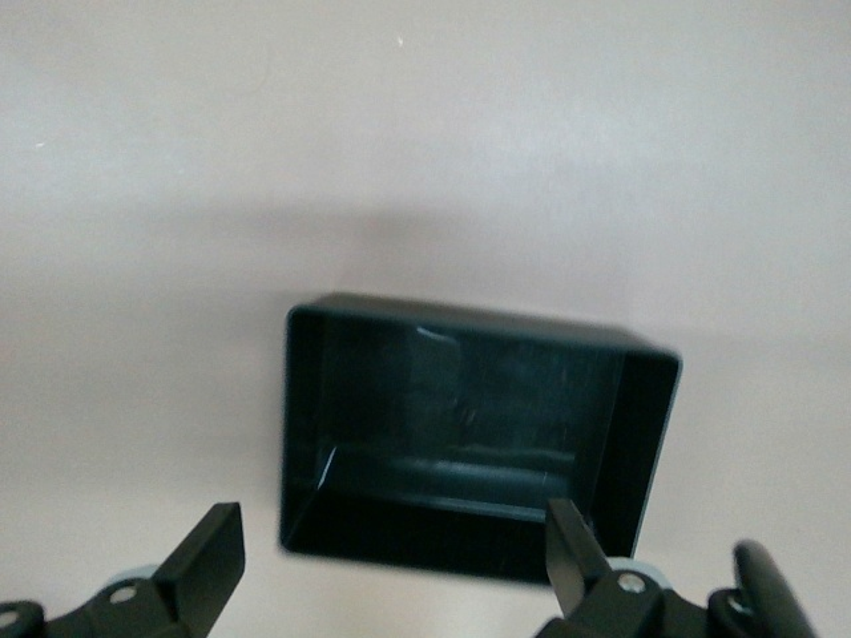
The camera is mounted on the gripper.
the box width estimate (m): 0.331
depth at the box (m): 0.534
